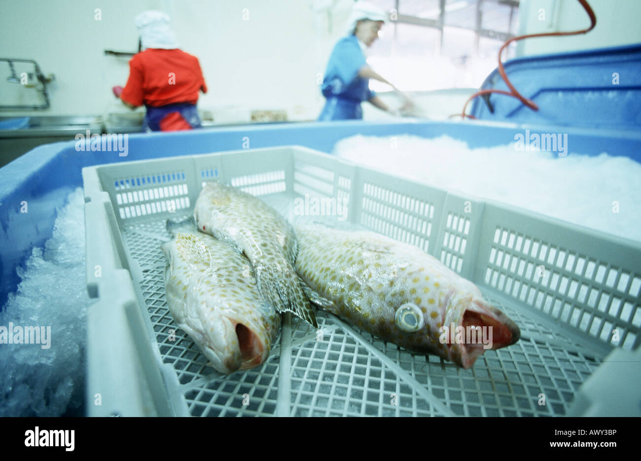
As seen in the photo, which lies farther from the camera: the blue apron at pixel [345, 82] or the spot at [303, 138]?
A: the blue apron at pixel [345, 82]
B: the spot at [303, 138]
Answer: A: the blue apron at pixel [345, 82]
As seen in the photo, which lies farther from the camera: the white cap at pixel [156, 30] or the spot at [586, 283]?
A: the spot at [586, 283]
B: the white cap at pixel [156, 30]
Answer: B: the white cap at pixel [156, 30]
As seen in the photo, which lies farther from the camera: the spot at [160, 141] or the worker in red shirt at pixel [162, 78]?
A: the spot at [160, 141]
B: the worker in red shirt at pixel [162, 78]
Answer: B: the worker in red shirt at pixel [162, 78]
How distant is the blue apron at pixel [345, 82] from the white cap at pixel [156, 30]?
A: 230 cm
B: 1021 cm
C: 109 cm
D: 484 cm
Answer: C: 109 cm
Now find how far the worker in red shirt at pixel [162, 78] is from the spot at [2, 103].
A: 71 cm
B: 337 cm
C: 155 cm
D: 33 cm
Answer: C: 155 cm
Camera distance of the spot at [2, 103]?
A: 41 cm
B: 147 cm
C: 278 cm
D: 77 cm
Answer: C: 278 cm
